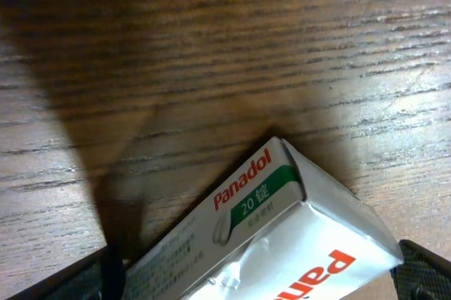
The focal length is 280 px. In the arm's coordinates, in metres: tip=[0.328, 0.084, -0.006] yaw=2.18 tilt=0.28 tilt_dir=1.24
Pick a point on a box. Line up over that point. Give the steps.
Box: pixel (281, 244)
Where the gripper would land: (252, 231)
Error right in the image ≈ 0.003 m
Error up in the image ≈ 0.029 m (as if seen from straight overhead; perspective puts the point's pixel below the landing spot)
Image right, in the arm's axes = (cos(yaw), sin(yaw)) = (cos(2.18), sin(2.18)) = (-0.572, 0.820)
Image up, in the arm's axes = (-sin(yaw), cos(yaw)) = (-0.820, -0.572)
Move = error right × image right + error up × image up = 0.003 × (-0.572, 0.820) + 0.029 × (-0.820, -0.572) = (-0.025, -0.014) m
New position = tip + move = (0.328, 0.084) + (-0.025, -0.014) = (0.303, 0.070) m
Length of the move = √((-0.025)² + (-0.014)²) = 0.029 m
Lined up already (within 0.02 m)? 0.029 ≥ 0.02, so no
